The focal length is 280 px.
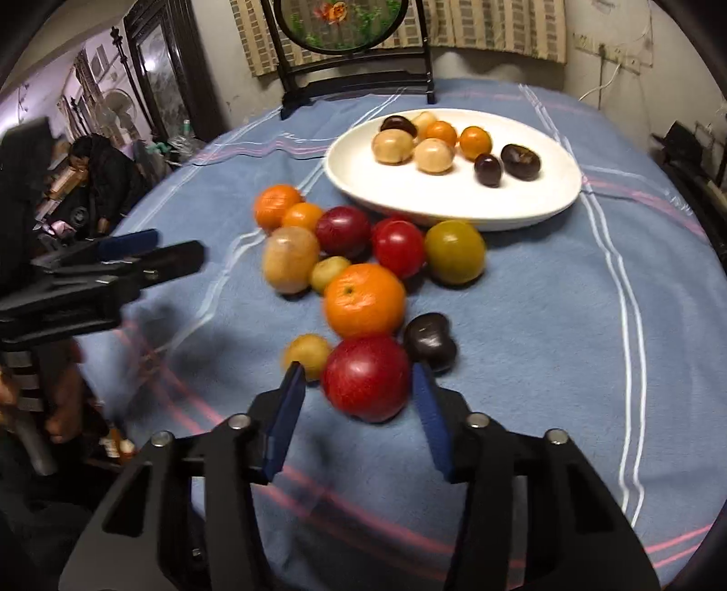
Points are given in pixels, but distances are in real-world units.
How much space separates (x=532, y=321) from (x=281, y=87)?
158.2 centimetres

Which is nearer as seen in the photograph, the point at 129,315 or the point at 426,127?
the point at 129,315

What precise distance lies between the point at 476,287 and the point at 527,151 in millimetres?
174

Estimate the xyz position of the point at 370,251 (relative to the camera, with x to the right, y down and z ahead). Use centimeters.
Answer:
(0.7, -3.3, 19.9)

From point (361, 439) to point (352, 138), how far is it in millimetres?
305

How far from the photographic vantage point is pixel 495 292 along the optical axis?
0.161 metres

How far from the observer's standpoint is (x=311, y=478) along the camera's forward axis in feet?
0.364

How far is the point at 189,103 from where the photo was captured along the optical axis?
1.090 metres

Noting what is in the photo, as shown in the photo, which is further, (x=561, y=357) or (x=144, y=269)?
(x=561, y=357)

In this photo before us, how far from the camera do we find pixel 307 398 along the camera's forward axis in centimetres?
14.2

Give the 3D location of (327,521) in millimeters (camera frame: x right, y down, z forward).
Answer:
(-15, 101, 95)

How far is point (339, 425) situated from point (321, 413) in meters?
0.012

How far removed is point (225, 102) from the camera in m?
1.280

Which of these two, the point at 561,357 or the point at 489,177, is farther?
the point at 489,177

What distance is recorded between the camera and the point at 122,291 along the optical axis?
0.085 m

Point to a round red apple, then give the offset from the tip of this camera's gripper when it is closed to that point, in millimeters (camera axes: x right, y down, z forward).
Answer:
(367,377), offset (2, -5, -20)

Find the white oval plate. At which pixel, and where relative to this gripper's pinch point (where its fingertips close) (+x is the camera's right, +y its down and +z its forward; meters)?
(364, 182), offset (0.003, -0.148, 0.127)

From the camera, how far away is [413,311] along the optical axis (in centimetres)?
16.5

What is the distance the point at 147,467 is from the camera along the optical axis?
0.161ft
